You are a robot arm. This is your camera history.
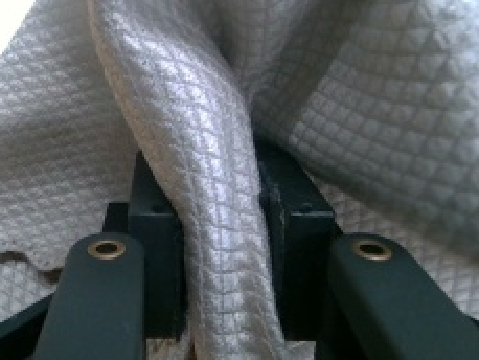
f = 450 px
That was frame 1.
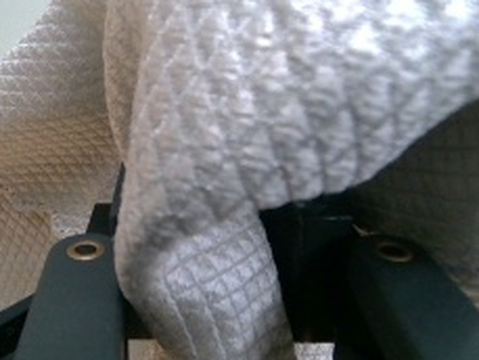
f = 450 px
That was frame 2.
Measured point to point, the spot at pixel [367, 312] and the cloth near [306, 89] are 34 mm apart.
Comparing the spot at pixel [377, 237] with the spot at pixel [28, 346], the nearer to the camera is the spot at pixel [28, 346].
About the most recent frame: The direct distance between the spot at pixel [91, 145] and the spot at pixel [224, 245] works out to 48 mm.
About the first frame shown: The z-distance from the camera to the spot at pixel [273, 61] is 93 mm.
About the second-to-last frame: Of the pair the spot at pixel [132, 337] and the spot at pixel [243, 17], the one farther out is the spot at pixel [243, 17].
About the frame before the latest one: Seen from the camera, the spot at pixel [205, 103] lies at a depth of 78 mm.
